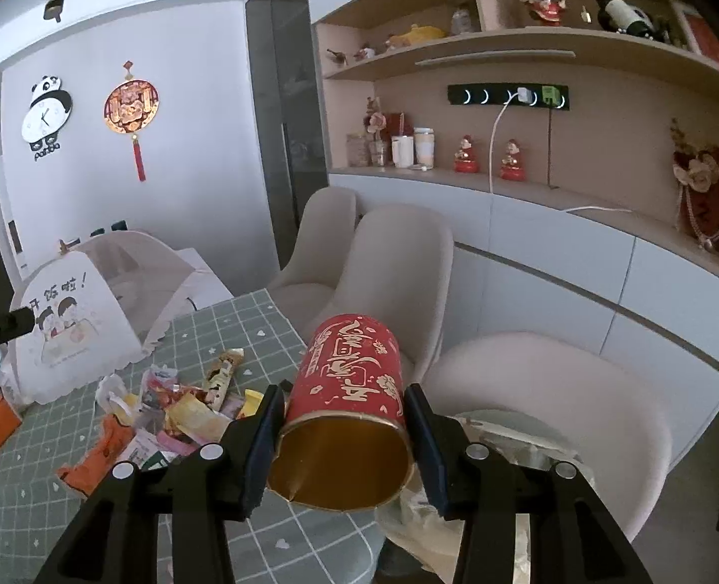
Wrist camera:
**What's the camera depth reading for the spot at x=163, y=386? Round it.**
The spot at x=163, y=386 sits about 41 cm away.

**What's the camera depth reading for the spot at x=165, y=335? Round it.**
The spot at x=165, y=335 sits about 57 cm away.

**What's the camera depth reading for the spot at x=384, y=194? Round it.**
The spot at x=384, y=194 sits about 115 cm away.

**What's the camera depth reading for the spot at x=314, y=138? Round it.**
The spot at x=314, y=138 sits about 140 cm away.

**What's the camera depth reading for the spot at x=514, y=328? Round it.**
The spot at x=514, y=328 sits about 86 cm away.

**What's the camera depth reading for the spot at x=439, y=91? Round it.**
The spot at x=439, y=91 sits about 106 cm away.

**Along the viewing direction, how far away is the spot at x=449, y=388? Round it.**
It's 36 cm away.

